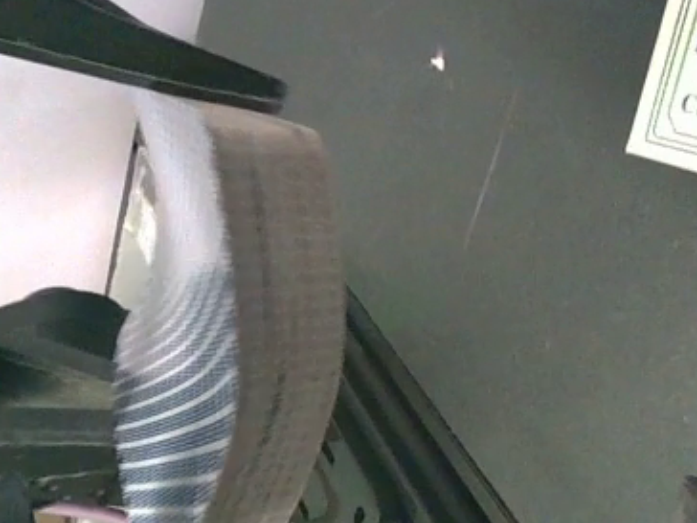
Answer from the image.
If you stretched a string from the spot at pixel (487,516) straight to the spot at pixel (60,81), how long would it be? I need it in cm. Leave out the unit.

47

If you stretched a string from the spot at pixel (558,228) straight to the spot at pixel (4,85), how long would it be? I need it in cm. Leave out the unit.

47

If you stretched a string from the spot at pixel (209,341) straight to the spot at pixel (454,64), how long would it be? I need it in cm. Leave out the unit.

21

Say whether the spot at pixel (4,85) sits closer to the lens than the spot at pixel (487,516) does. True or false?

False

